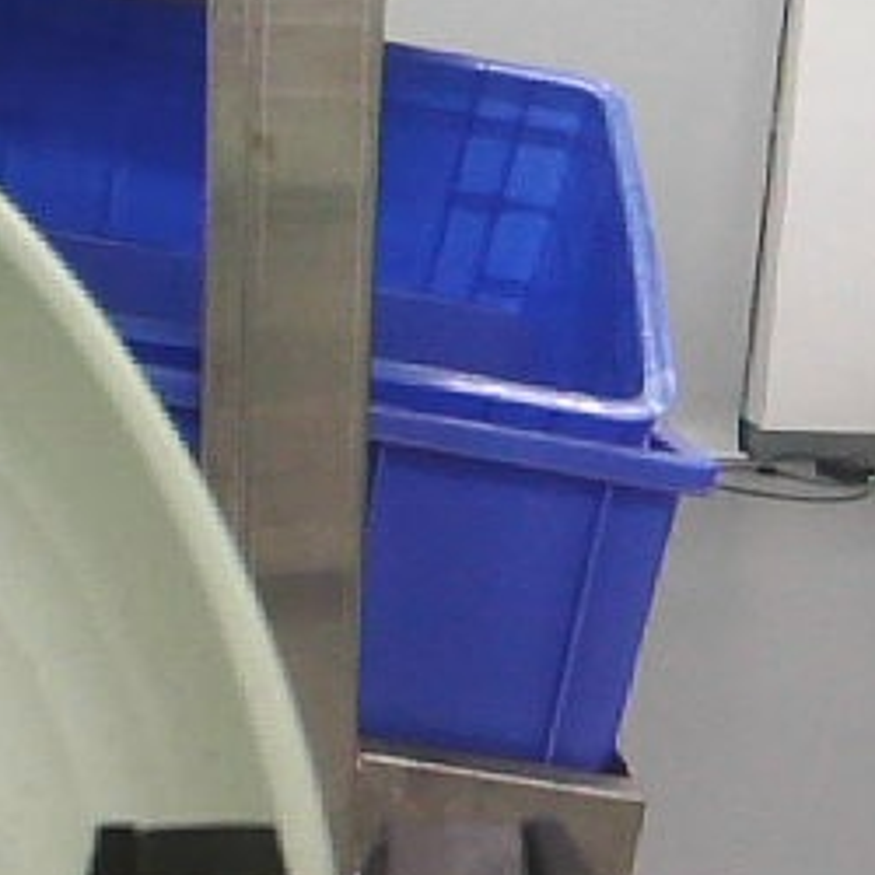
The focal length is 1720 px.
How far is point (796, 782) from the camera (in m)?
2.68
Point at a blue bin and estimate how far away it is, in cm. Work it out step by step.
Position in the image: (516, 540)
Edges: (504, 759), (545, 436)
Span in pixels = sqrt((545 - 504)^2 + (759 - 436)^2) = 326 px
Real span ≈ 14.3 cm
Depth = focal length * real span / span in pixels = 1720 * 14.3 / 326 = 75.4 cm
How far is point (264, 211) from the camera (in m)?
0.63
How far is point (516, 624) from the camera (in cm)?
73.0
